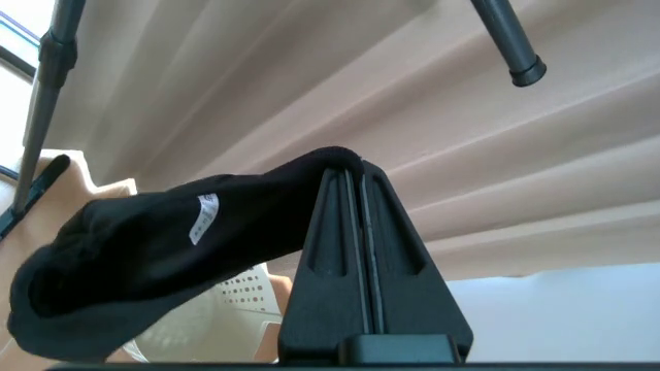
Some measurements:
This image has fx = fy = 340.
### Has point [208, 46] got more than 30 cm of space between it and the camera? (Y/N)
Y.

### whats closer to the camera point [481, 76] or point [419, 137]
Point [481, 76].

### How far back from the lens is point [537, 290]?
83.7 cm.

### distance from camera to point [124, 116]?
80.9 cm.

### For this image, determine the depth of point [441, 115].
54.6 cm.

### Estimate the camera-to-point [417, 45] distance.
47.8 cm.

